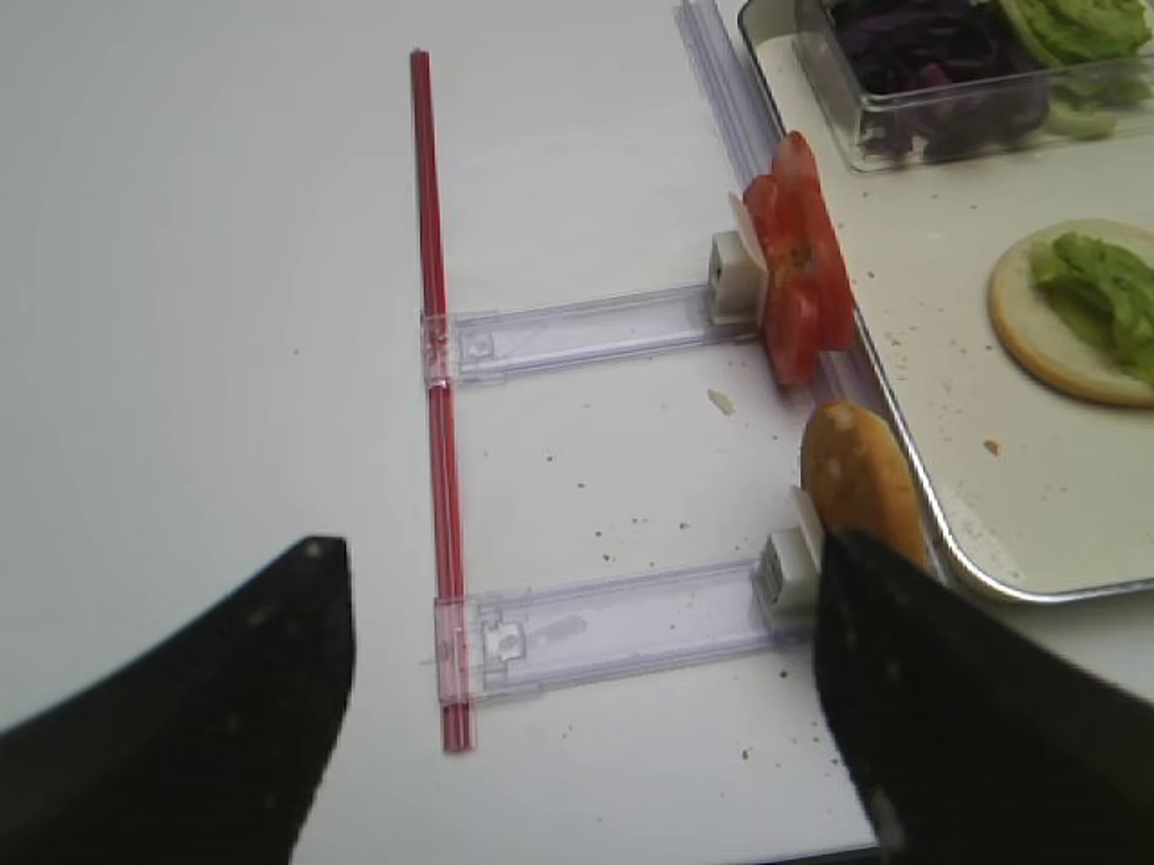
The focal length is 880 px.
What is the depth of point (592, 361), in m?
0.400
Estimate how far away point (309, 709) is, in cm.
10.4
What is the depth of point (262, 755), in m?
0.092
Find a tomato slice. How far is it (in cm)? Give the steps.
Pixel: (790, 323)
Edge pixels: (791, 278), (791, 384)
Apparent size = 384 - 278 = 106 px
Physical size ≈ 4.2 cm
Distance from the camera = focal length × physical size / apparent size = 880 × 4.2 / 106 = 34.9 cm
